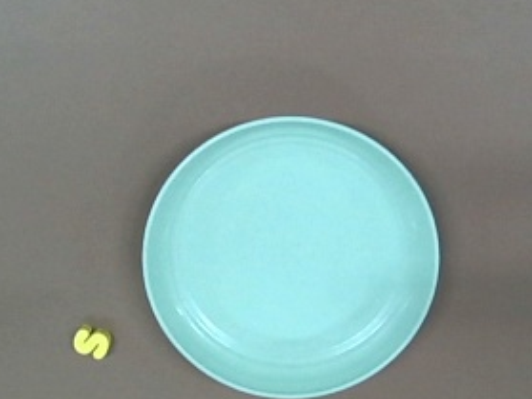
In the real world, how wide is the blue plate near (292, 237) in inches?
around 7.7 in
